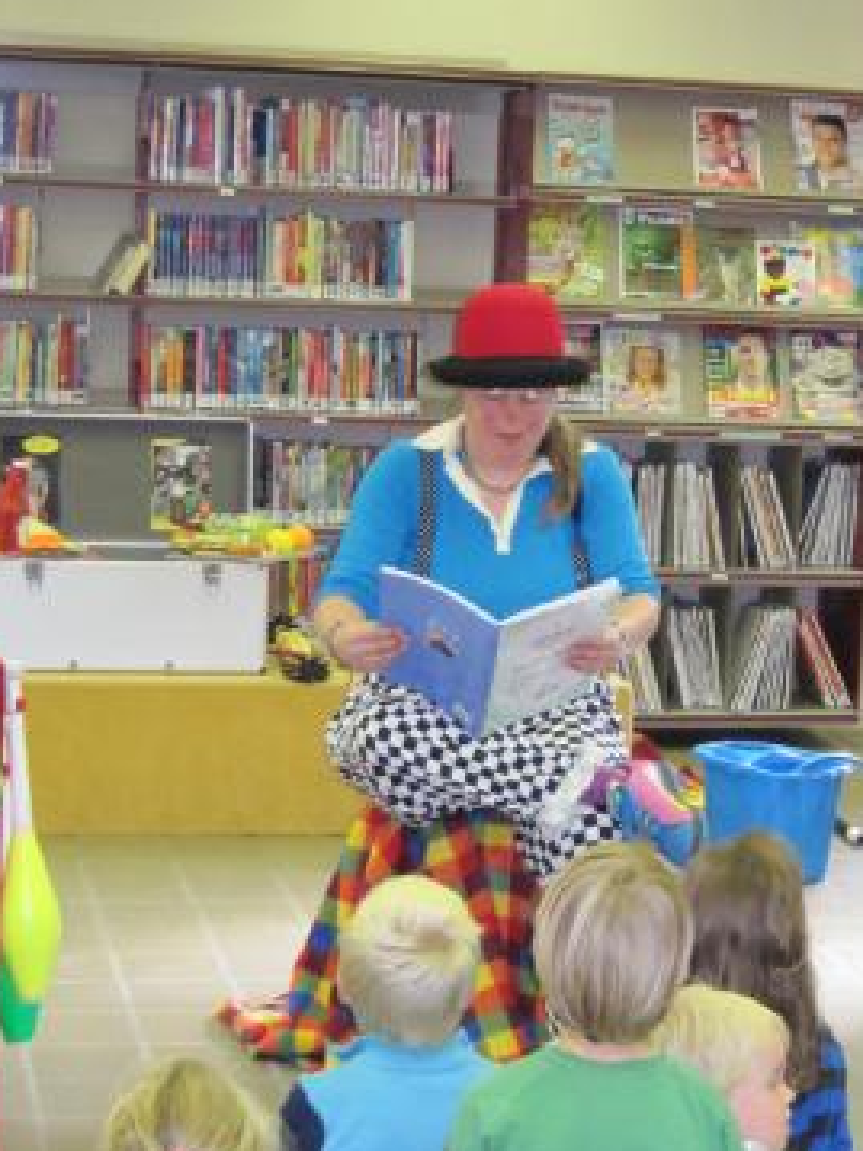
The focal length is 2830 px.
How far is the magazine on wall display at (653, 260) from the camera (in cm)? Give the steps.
Edge pixels: (658, 209), (658, 301)
True span: about 28.5 cm
Apparent span = 301 - 209 = 92 px
Depth = focal length * true span / apparent span = 2830 * 28.5 / 92 = 876.7 cm
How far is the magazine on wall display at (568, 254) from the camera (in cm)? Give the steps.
Edge pixels: (564, 202), (564, 306)
True span: about 31.5 cm
Apparent span = 306 - 202 = 104 px
Depth = focal length * true span / apparent span = 2830 * 31.5 / 104 = 857.2 cm
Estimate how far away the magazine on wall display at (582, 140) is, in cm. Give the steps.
Edge pixels: (573, 94), (573, 187)
True span: about 27.9 cm
Apparent span = 187 - 94 = 93 px
Depth = focal length * true span / apparent span = 2830 * 27.9 / 93 = 849.0 cm
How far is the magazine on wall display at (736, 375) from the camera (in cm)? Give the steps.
Edge pixels: (741, 330), (741, 421)
True span: about 28.5 cm
Apparent span = 421 - 330 = 91 px
Depth = focal length * true span / apparent span = 2830 * 28.5 / 91 = 886.3 cm
